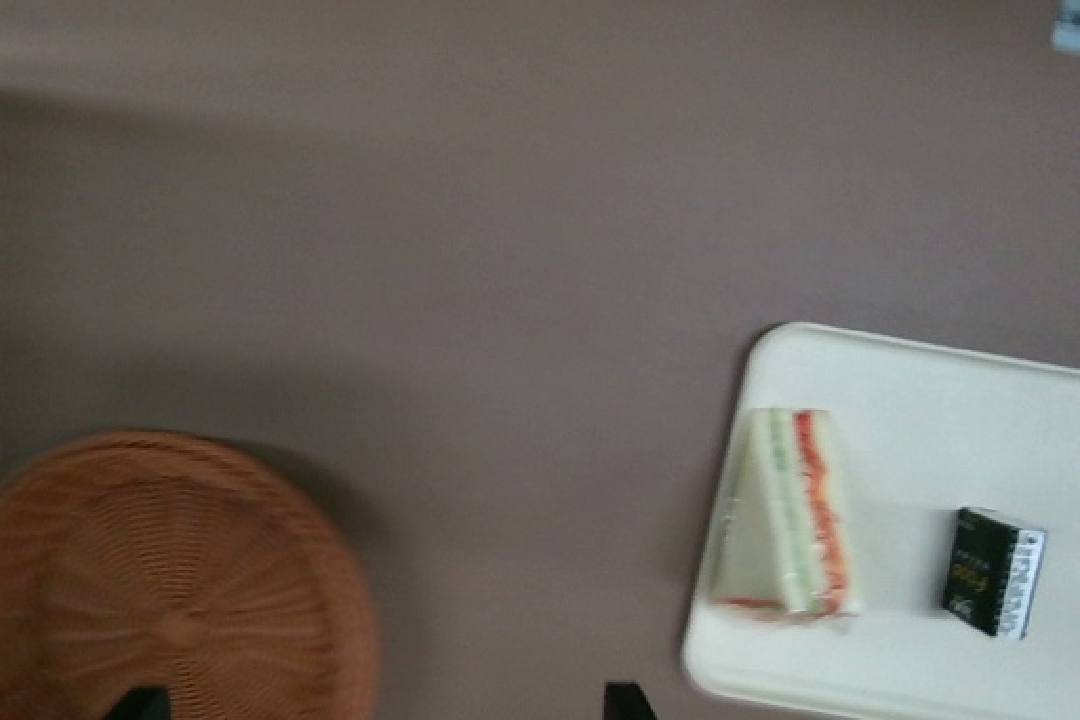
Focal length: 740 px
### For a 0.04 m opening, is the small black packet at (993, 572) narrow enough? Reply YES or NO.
NO

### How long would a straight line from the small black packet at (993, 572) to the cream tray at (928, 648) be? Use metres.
0.084 m

